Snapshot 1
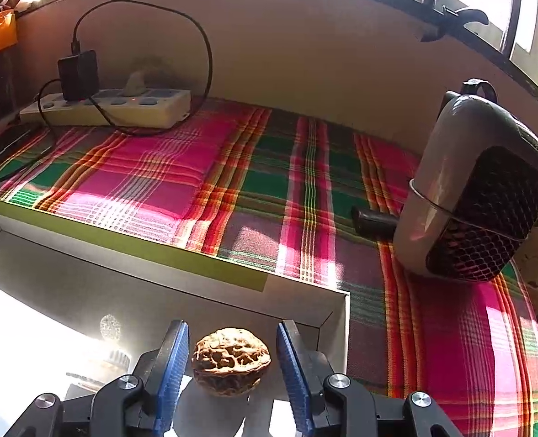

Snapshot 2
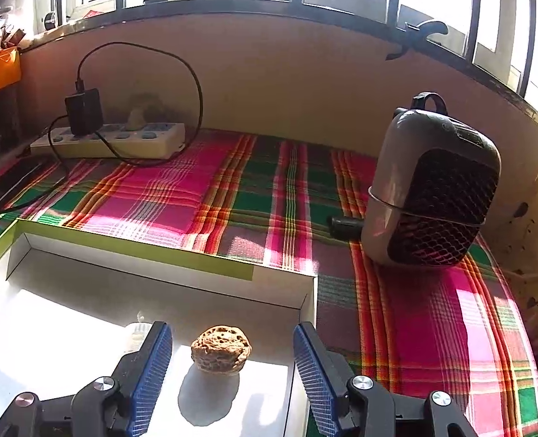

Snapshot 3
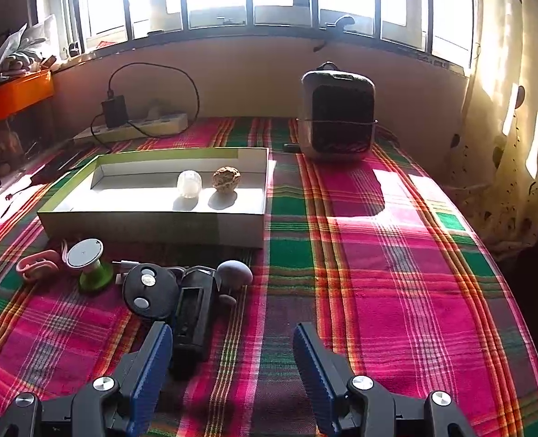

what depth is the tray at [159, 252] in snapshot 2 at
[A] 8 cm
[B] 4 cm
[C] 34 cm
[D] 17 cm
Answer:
[D] 17 cm
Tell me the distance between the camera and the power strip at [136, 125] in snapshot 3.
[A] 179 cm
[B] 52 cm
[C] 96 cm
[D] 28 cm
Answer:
[B] 52 cm
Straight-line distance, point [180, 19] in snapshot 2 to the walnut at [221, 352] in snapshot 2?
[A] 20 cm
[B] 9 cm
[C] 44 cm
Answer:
[C] 44 cm
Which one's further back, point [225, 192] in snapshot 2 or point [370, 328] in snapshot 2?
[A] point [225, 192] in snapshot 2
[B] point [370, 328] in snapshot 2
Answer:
[A] point [225, 192] in snapshot 2
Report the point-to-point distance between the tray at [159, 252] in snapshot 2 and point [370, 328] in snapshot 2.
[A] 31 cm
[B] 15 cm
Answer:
[B] 15 cm
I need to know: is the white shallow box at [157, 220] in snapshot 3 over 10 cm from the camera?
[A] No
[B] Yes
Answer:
[B] Yes
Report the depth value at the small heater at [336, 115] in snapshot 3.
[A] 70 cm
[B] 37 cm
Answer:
[B] 37 cm
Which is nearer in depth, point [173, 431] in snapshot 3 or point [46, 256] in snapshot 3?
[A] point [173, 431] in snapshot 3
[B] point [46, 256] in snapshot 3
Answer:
[A] point [173, 431] in snapshot 3
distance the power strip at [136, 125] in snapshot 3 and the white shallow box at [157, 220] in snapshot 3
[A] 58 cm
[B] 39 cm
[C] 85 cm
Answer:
[B] 39 cm
